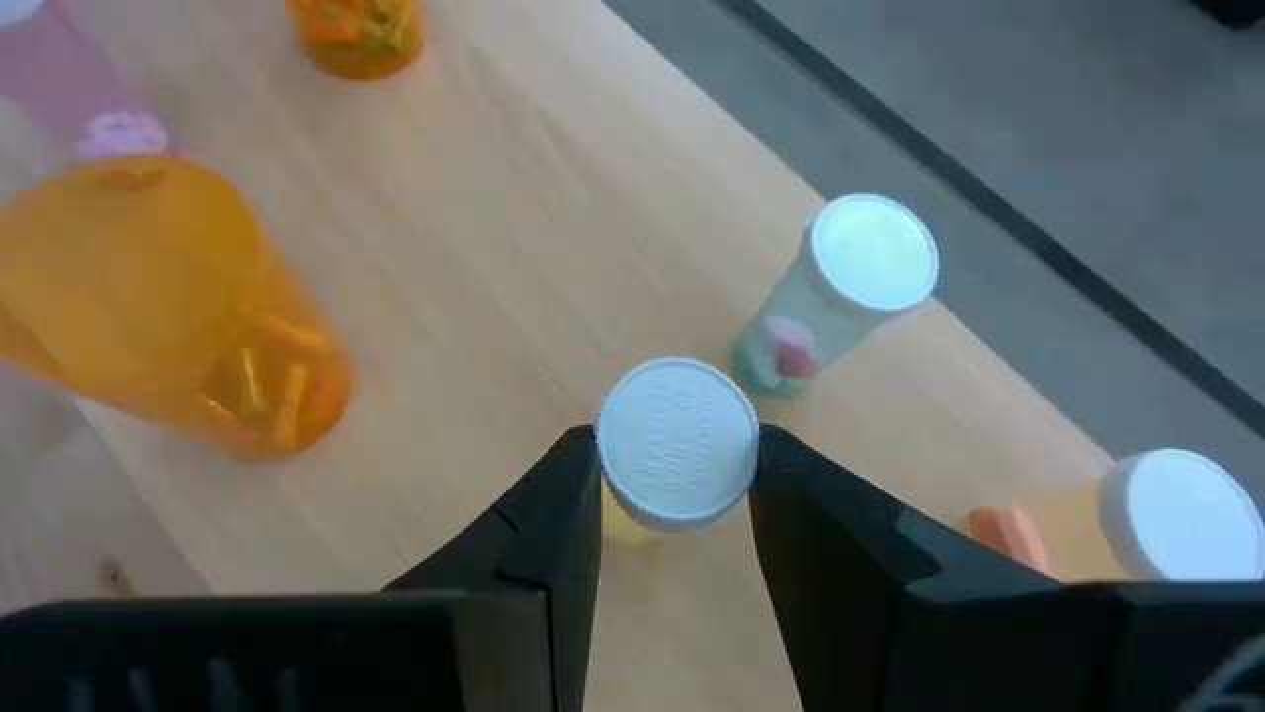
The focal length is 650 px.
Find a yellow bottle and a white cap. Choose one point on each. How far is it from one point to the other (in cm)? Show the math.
Yellow bottle: pixel (161, 317), depth ≈ 10.5 cm
White cap: pixel (678, 426), depth ≈ 9.9 cm
Difference across the image ≈ 8.7 cm
Depth difference = 10.5 − 9.9 = 0.6 cm
Straight-line distance = √(difference across the image² + depth difference²) = √(8.7² + 0.6²) = 8.7 cm
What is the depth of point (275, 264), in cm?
12.2
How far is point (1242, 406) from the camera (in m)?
1.339
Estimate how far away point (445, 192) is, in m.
0.191
